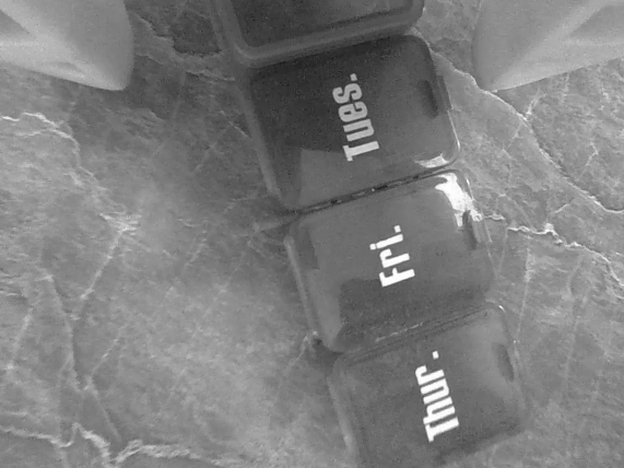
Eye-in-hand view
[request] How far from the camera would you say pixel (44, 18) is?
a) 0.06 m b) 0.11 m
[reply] a
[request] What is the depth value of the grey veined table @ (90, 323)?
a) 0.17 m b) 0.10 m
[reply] b
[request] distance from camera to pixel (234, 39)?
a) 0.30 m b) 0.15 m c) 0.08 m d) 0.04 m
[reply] c
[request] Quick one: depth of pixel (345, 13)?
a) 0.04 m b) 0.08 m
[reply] b
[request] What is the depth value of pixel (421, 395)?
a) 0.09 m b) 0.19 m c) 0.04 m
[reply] a
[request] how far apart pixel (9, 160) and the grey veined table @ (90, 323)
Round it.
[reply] 0.04 m
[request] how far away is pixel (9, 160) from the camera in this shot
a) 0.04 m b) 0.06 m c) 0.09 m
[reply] c
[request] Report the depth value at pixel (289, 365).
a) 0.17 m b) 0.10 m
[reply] b
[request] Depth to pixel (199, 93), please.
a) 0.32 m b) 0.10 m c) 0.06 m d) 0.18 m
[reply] b
